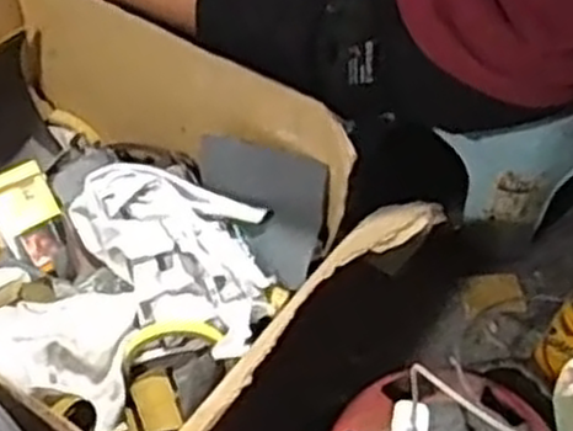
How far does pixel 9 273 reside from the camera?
2.794 feet

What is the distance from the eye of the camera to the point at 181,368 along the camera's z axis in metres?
0.729

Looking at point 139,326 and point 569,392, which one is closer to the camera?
point 569,392

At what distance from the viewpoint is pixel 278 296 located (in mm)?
800

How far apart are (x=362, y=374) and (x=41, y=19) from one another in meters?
0.451

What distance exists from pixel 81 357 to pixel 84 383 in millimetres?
21

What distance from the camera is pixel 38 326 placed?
2.447 ft

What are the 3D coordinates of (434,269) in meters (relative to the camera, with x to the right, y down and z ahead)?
(0.150, 0.054, 0.971)

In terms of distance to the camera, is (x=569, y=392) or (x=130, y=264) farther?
(x=130, y=264)

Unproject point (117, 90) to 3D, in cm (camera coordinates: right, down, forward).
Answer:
(-15.9, -11.7, 89.2)

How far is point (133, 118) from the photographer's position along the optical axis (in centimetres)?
90.3

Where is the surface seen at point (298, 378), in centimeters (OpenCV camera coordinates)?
(1.1, 15.2, 88.8)

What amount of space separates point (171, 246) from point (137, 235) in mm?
29

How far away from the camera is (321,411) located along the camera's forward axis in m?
0.887

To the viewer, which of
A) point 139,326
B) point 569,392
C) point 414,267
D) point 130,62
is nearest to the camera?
point 569,392

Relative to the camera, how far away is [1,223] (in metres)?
0.873

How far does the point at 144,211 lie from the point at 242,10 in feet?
0.620

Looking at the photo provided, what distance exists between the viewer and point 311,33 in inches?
31.43

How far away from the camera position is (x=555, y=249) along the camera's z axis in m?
1.024

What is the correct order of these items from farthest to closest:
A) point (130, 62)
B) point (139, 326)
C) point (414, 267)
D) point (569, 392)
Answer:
point (414, 267), point (130, 62), point (139, 326), point (569, 392)

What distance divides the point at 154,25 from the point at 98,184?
0.143 metres

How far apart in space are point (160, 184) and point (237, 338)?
0.539 ft
